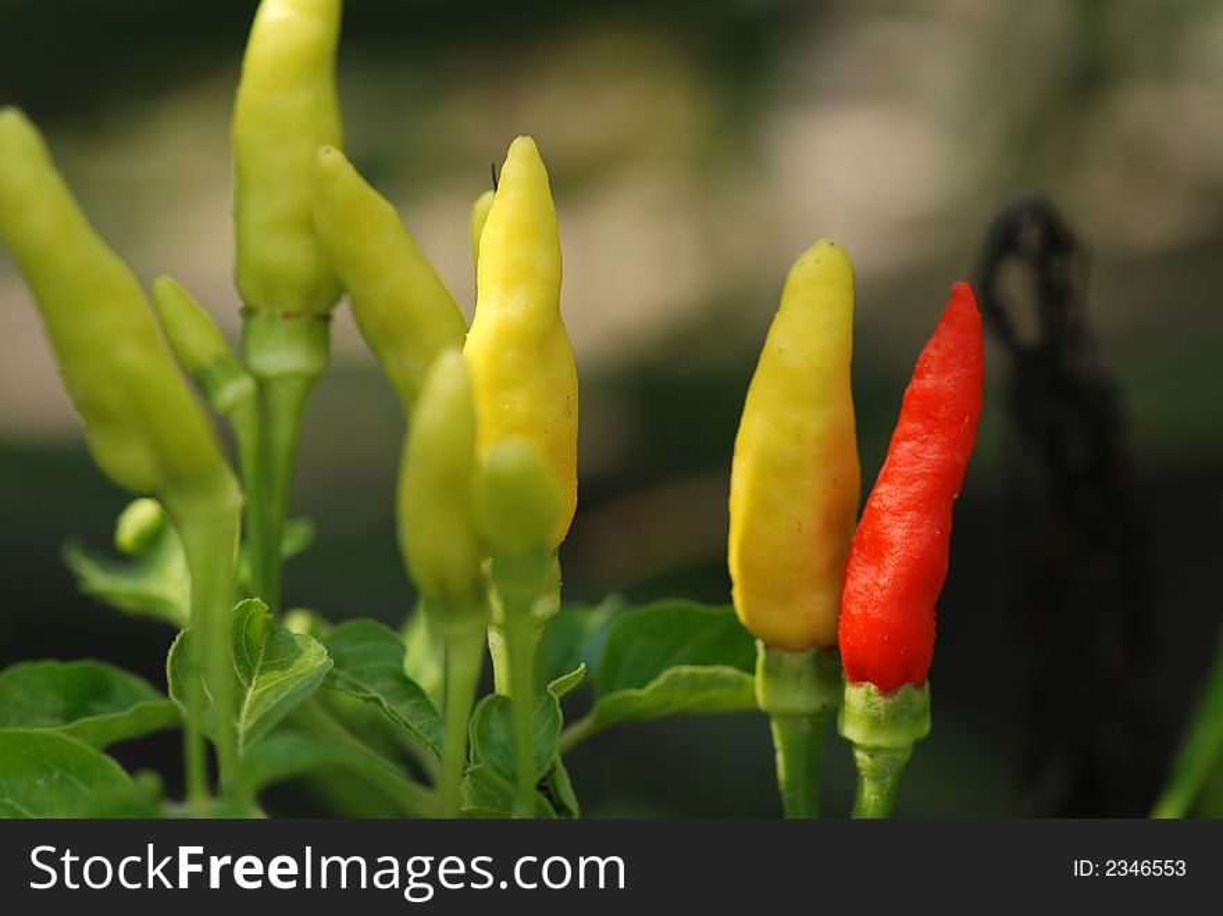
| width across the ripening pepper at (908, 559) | 0.008 m. |
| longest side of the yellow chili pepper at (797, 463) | 0.032 m. |
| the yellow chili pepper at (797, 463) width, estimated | 0.010 m. |
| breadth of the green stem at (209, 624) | 0.003 m. |
